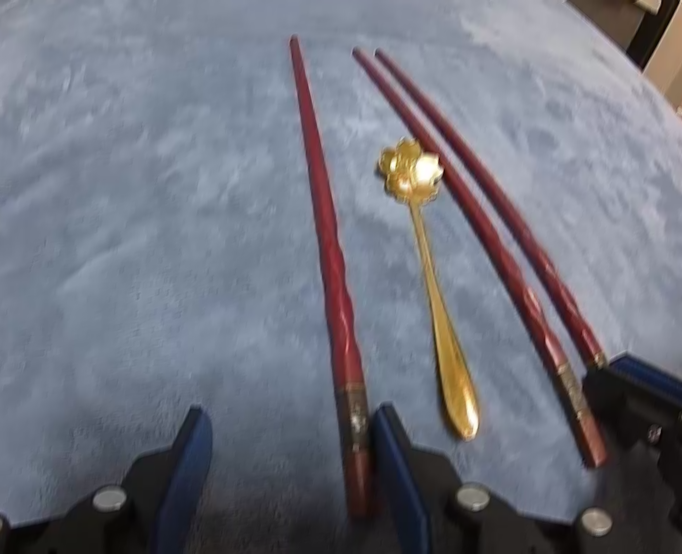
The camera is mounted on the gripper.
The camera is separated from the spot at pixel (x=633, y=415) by 0.118 meters.
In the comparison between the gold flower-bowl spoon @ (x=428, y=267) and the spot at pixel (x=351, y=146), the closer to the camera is the gold flower-bowl spoon @ (x=428, y=267).
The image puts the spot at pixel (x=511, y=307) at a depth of 0.155 meters.
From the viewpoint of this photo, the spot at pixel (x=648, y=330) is 0.164 meters away.
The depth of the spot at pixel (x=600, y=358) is 0.147 meters.
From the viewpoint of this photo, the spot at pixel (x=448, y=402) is 0.128 meters away.
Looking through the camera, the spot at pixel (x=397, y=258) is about 0.157 meters away.
